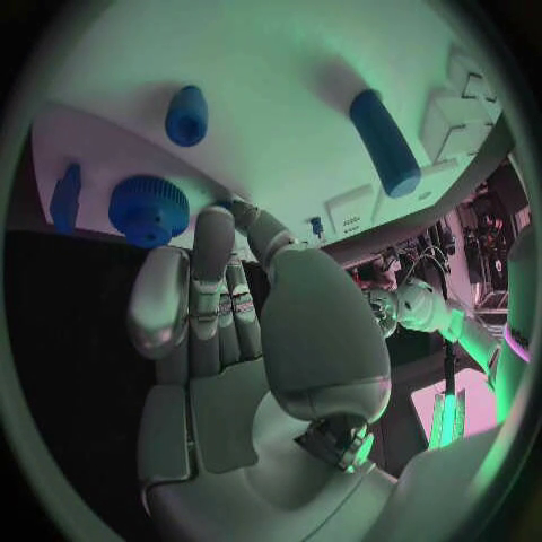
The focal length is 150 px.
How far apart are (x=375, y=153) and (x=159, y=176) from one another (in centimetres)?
11.2

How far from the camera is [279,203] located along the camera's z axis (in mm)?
131

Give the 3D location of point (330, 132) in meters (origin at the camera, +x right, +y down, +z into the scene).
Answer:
(0.033, -0.056, 0.062)

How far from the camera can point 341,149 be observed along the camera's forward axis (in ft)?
0.247

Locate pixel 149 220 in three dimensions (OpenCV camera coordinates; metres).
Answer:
(-0.075, -0.025, 0.079)

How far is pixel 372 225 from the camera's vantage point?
0.774ft

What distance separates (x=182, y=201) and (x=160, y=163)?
2.8 cm

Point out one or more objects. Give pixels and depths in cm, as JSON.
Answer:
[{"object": "ridged blue gear", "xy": [149, 208], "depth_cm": 7.7}]

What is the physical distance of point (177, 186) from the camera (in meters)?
0.086

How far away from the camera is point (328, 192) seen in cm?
13.0

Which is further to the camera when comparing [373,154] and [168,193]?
[168,193]

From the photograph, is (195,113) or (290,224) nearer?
(195,113)

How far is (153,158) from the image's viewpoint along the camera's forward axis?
6.1cm

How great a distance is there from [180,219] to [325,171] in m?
0.109

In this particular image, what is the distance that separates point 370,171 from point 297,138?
84 millimetres

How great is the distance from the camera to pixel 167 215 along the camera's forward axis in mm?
86

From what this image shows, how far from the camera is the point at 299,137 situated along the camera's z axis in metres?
0.064

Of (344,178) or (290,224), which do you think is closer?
(344,178)
